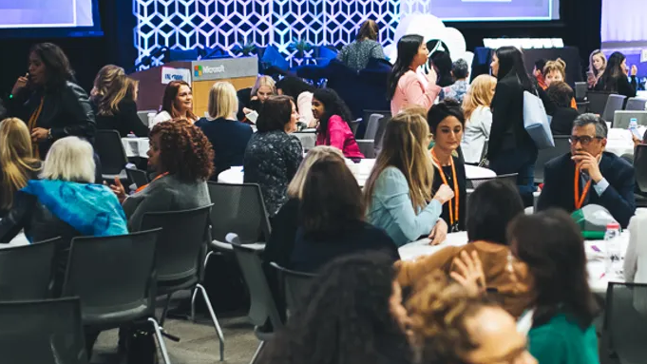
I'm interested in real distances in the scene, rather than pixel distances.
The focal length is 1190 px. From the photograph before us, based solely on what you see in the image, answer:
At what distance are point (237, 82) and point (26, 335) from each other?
27.4ft

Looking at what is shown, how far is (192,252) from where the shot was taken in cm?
589

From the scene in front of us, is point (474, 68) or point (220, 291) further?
point (474, 68)

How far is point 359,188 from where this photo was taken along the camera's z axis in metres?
4.37

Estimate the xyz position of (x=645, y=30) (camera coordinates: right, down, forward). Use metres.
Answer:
(6.37, -2.99, 23.71)

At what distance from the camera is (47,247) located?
4801 millimetres

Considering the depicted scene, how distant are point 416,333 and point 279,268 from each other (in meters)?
2.15

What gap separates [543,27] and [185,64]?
947 cm

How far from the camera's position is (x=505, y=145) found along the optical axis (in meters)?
8.00

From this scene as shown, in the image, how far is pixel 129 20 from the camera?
12955mm

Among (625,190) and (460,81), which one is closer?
(625,190)

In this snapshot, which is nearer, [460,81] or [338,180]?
[338,180]

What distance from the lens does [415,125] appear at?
5.42m

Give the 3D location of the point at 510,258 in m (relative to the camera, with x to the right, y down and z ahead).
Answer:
(0.54, 0.22, 3.45)

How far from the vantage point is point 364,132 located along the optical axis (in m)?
10.5

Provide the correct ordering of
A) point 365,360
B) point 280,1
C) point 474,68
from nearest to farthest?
point 365,360 < point 280,1 < point 474,68

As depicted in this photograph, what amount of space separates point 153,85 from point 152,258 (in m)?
7.11

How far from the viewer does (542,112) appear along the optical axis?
8.07 m

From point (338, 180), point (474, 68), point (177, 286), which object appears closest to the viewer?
point (338, 180)

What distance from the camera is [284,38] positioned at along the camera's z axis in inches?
566

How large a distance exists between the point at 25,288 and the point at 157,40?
8.67m

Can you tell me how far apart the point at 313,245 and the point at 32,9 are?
8259 millimetres

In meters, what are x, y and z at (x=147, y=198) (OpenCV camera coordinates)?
(-0.88, 0.08, 5.95)
